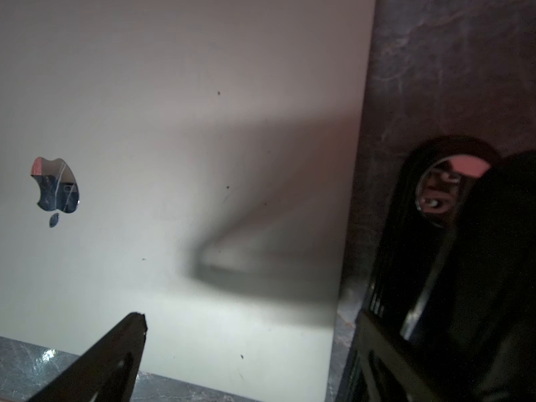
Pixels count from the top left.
Going by the hand-eye camera, the hand must shift toward the apple logo up.
The apple logo lies ahead of the gripper tips, along the gripper axis, by 6 cm.
With respect to the fingers, the apple logo is located on the left.
